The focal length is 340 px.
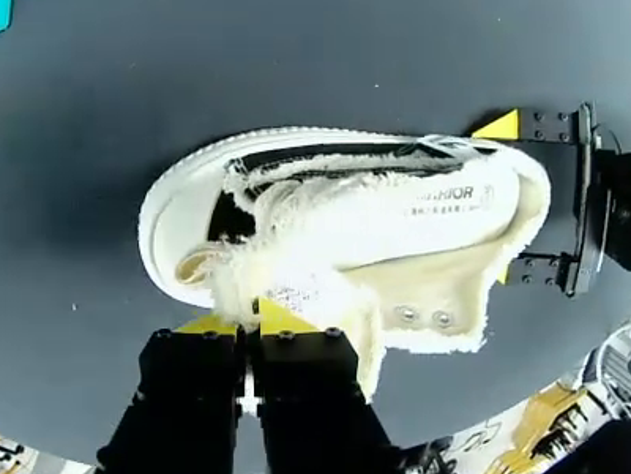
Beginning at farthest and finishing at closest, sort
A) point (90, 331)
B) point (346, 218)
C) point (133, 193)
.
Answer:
1. point (90, 331)
2. point (133, 193)
3. point (346, 218)

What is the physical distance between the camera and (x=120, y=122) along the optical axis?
0.572 feet

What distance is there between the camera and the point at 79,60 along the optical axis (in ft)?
0.512

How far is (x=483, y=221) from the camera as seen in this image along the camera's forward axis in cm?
21.1

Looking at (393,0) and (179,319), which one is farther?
(179,319)

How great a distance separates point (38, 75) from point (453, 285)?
297 millimetres

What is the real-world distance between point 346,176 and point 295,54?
8.6cm

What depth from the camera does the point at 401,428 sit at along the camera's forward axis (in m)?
0.295

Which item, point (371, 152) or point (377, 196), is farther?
point (371, 152)

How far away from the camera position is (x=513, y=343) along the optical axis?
289 mm

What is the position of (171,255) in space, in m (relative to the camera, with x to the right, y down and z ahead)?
(-0.079, 0.012, 0.172)

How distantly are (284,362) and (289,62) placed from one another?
17.1 cm

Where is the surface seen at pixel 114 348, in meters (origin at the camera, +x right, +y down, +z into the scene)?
(-0.151, 0.096, 0.219)

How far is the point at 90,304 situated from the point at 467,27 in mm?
349

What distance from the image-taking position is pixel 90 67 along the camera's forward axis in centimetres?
15.9

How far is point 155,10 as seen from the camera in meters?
0.157

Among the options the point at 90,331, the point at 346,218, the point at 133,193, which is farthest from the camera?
the point at 90,331

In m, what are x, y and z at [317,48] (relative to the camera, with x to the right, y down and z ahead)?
(0.005, -0.115, 0.182)

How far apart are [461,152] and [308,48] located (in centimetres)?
11.4

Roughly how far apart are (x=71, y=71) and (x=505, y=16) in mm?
333

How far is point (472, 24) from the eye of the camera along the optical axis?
19.3 cm

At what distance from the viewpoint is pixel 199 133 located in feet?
0.609
